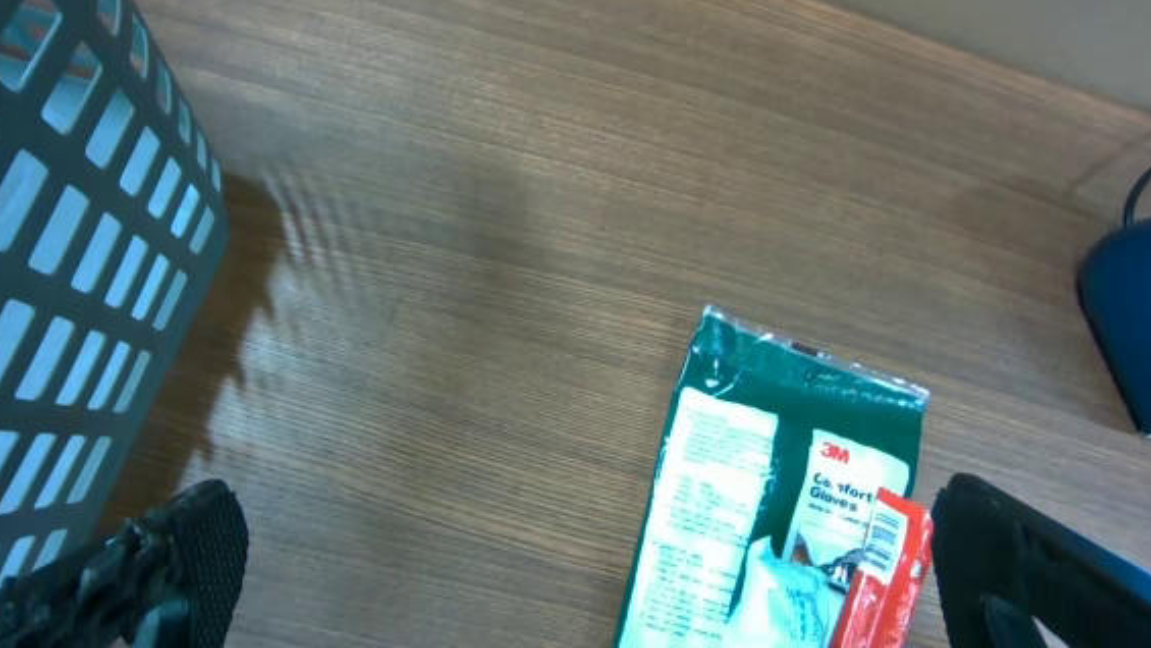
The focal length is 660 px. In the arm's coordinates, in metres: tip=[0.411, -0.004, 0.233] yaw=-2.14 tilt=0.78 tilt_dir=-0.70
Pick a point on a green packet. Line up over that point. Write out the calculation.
Green packet: pixel (795, 426)
Where the gripper would land: (520, 504)
Error right in the image: about 0.141 m
Error up in the image: about 0.040 m
Image right, in the arm's axes = (cos(yaw), sin(yaw)) = (cos(-2.14), sin(-2.14)) = (-0.539, -0.842)
Image up, in the arm's axes = (-sin(yaw), cos(yaw)) = (0.842, -0.539)
Move = error right * image right + error up * image up = 0.141 * (-0.539, -0.842) + 0.040 * (0.842, -0.539) = (-0.042, -0.140) m
Goal = tip + move = (0.411, -0.004) + (-0.042, -0.140) = (0.369, -0.144) m
Distance to move = sqrt((-0.042)^2 + (-0.140)^2) = 0.146 m
Lined up before moving (within 0.02 m)? 0.146 >= 0.02, so no
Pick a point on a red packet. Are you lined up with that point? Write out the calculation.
Red packet: pixel (885, 583)
Where the gripper would land: (520, 504)
Error right in the image: about 0.182 m
Error up in the image: about -0.036 m
Image right, in the arm's axes = (cos(yaw), sin(yaw)) = (cos(-2.14), sin(-2.14)) = (-0.539, -0.842)
Image up, in the arm's axes = (-sin(yaw), cos(yaw)) = (0.842, -0.539)
Move = error right * image right + error up * image up = 0.182 * (-0.539, -0.842) + (-0.036) * (0.842, -0.539) = (-0.128, -0.134) m
Goal = tip + move = (0.411, -0.004) + (-0.128, -0.134) = (0.283, -0.138) m
Distance to move = sqrt((-0.128)^2 + (-0.134)^2) = 0.185 m
Lined up (within 0.02 m)? 0.185 >= 0.02, so no
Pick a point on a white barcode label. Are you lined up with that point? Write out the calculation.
White barcode label: pixel (885, 536)
Where the gripper would land: (520, 504)
Error right in the image: about 0.184 m
Error up in the image: about -0.014 m
Image right, in the arm's axes = (cos(yaw), sin(yaw)) = (cos(-2.14), sin(-2.14)) = (-0.539, -0.842)
Image up, in the arm's axes = (-sin(yaw), cos(yaw)) = (0.842, -0.539)
Move = error right * image right + error up * image up = 0.184 * (-0.539, -0.842) + (-0.014) * (0.842, -0.539) = (-0.111, -0.147) m
Goal = tip + move = (0.411, -0.004) + (-0.111, -0.147) = (0.300, -0.151) m
Distance to move = sqrt((-0.111)^2 + (-0.147)^2) = 0.184 m
Lined up (within 0.02 m)? 0.184 >= 0.02, so no
